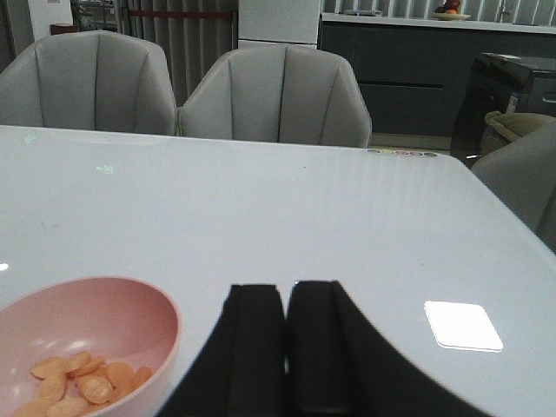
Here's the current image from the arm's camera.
Judging by eye, the surface at x=99, y=188 is 0.633 m from the camera.
Out of the surface at x=258, y=86 and the surface at x=359, y=289, closest to the camera is the surface at x=359, y=289.
The 3D distance between the surface at x=413, y=248 and the surface at x=258, y=86 comes to 0.744 m.
The surface at x=532, y=194 lies at roughly 0.737 m from the camera.
